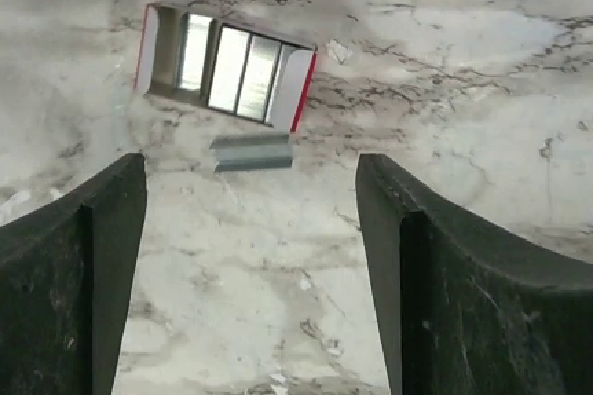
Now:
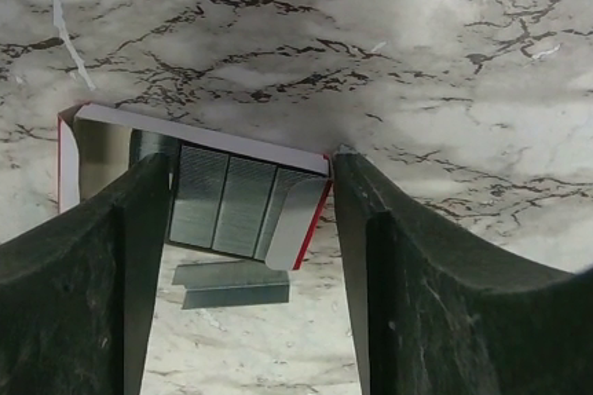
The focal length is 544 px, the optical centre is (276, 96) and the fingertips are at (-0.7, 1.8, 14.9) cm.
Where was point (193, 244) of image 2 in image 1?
[224, 108]
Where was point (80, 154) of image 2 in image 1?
[163, 33]
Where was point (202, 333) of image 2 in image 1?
[225, 210]
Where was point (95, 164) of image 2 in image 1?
[165, 43]
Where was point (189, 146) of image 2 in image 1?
[226, 27]
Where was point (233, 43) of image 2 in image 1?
out of view
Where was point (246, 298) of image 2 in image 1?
[259, 171]
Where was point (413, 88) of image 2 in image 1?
out of view
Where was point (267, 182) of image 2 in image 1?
[275, 54]
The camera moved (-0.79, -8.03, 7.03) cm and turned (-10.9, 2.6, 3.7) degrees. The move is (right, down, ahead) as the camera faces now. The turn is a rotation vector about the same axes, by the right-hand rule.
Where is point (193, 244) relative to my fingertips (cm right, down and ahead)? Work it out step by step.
Same point in image 1: (224, 108)
Lens distortion: small
With the camera's turn undone = (224, 108) rotated by (10.9, -2.6, -3.7) degrees = (196, 8)
Parallax in y = 8 − 244 = -236 px
Pixels from centre = 8 − 96 = -88 px
Depth = (focal length × move down − pixels from centre × move ahead) ÷ parallax = (544 × (-8.03) − (-88) × 7.03) ÷ (-236) = (-4368.32 − (-618.64)) ÷ (-236) = -3749.68 ÷ (-236) = 15.9 cm
Right of the camera = (x − centre x) × depth ÷ focal length = (193 − 276) × 15.9 ÷ 544 = -2.4 cm
Down from the camera = (y − centre y) × depth ÷ focal length = (244 − 96) × 15.9 ÷ 544 = 4.3 cm
Offset = (right, down, depth) − fingertips = (-2.4, 4.3, 15.9) − (-0.7, 1.8, 14.9) = (-1.7, 2.5, 1.0) cm
Between the fingers? no
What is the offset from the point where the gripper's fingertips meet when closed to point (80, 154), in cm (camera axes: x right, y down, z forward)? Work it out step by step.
Same point in image 1: (163, 33)
Lens distortion: small
With the camera's turn undone = (163, 33) rotated by (10.9, -2.6, -3.7) degrees = (124, -68)
Parallax in y = -68 − 154 = -222 px
Pixels from centre = -68 − 96 = -164 px
Depth = (focal length × move down − pixels from centre × move ahead) ÷ parallax = (544 × (-8.03) − (-164) × 7.03) ÷ (-222) = (-4368.32 − (-1152.92)) ÷ (-222) = -3215.4 ÷ (-222) = 14.5 cm
Right of the camera = (x − centre x) × depth ÷ focal length = (80 − 276) × 14.5 ÷ 544 = -5.2 cm
Down from the camera = (y − centre y) × depth ÷ focal length = (154 − 96) × 14.5 ÷ 544 = 1.5 cm
Offset = (right, down, depth) − fingertips = (-5.2, 1.5, 14.5) − (-0.7, 1.8, 14.9) = (-4.5, -0.3, -0.4) cm
Between the fingers? maybe
